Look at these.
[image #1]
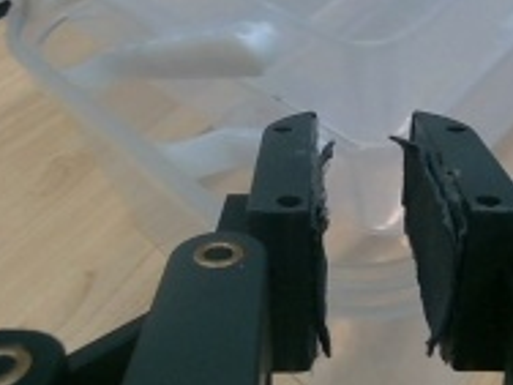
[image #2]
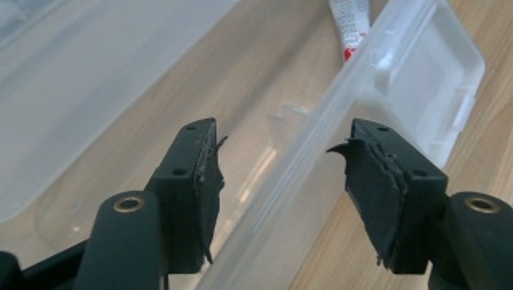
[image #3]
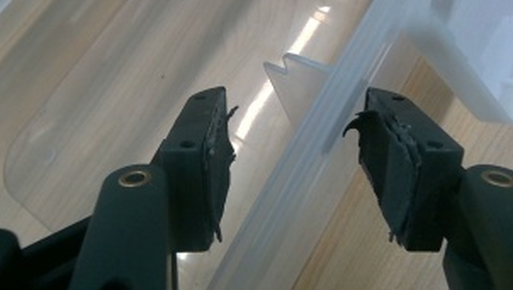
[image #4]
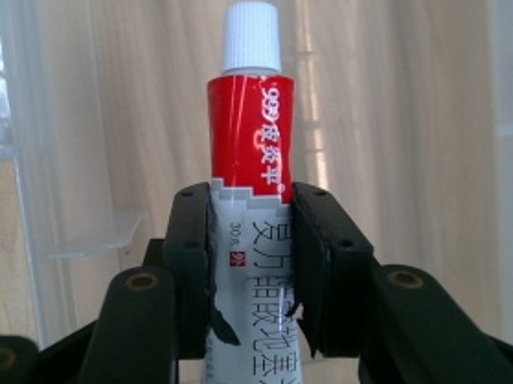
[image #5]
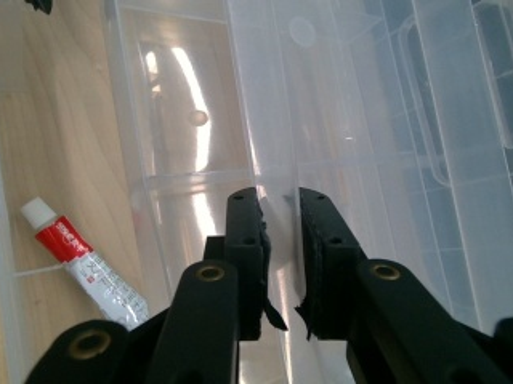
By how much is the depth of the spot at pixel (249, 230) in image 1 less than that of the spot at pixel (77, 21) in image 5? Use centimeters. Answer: 17.8
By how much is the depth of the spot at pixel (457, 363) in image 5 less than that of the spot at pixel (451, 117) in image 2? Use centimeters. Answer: 10.5
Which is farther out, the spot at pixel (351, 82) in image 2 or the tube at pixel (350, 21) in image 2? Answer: tube at pixel (350, 21) in image 2
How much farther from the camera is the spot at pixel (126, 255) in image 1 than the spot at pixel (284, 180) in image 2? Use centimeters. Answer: 15.8
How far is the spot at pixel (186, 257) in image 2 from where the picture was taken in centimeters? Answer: 8.2
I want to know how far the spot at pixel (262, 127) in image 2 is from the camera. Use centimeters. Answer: 23.9
